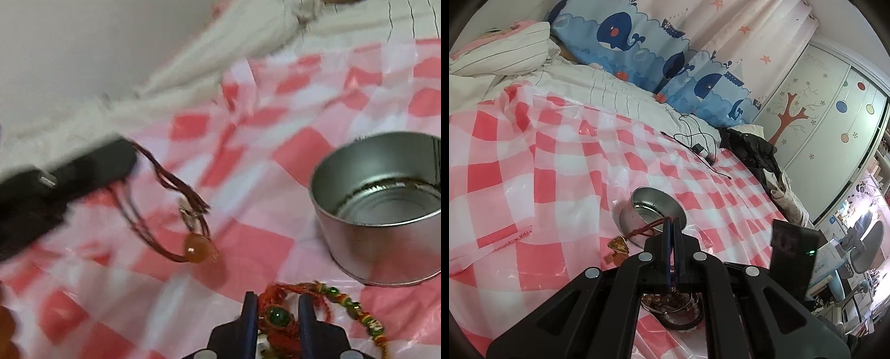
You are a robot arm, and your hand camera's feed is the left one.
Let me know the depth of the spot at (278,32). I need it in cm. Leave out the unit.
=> 68.4
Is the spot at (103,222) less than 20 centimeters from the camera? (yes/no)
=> No
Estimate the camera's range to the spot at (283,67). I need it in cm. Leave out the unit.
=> 49.2
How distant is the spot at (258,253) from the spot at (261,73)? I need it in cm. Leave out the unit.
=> 38.5
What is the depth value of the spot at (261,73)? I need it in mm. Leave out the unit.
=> 494
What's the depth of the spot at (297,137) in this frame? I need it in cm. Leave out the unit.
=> 25.2
